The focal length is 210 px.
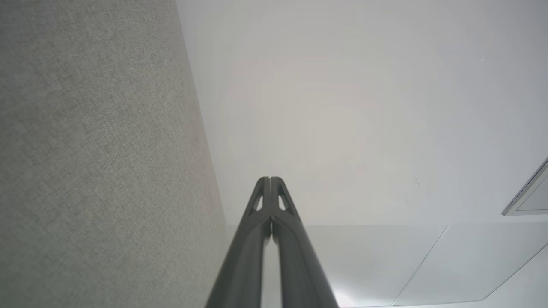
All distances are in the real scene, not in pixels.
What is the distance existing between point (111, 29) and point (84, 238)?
163 mm

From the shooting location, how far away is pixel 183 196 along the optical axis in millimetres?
286

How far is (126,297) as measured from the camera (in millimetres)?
178

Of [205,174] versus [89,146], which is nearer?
[89,146]

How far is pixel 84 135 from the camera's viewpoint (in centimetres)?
14.1

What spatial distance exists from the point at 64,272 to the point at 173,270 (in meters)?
0.149

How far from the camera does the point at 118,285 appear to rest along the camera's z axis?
0.553 ft

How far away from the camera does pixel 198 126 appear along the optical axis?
0.357 metres

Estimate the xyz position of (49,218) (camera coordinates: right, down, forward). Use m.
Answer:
(-0.133, 0.044, 0.116)

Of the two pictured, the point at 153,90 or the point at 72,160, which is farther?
the point at 153,90

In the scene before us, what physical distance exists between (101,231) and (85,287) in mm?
38

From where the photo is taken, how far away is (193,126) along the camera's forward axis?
32.8 cm

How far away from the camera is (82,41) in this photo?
14.0cm

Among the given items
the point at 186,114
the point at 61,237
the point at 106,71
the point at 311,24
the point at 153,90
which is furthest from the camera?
the point at 311,24

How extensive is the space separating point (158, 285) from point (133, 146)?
0.158m

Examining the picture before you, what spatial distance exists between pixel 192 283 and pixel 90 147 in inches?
10.44

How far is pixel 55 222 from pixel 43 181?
2.6 cm

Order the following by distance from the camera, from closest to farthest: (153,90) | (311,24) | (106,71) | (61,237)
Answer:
1. (61,237)
2. (106,71)
3. (153,90)
4. (311,24)

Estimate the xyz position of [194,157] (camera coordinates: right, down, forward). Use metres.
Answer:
(-0.125, 0.019, 0.333)

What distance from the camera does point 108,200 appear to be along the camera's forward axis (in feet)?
0.524

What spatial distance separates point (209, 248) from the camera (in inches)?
15.52

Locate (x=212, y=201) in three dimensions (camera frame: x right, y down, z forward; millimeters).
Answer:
(-125, 116, 432)

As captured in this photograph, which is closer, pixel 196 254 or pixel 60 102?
pixel 60 102
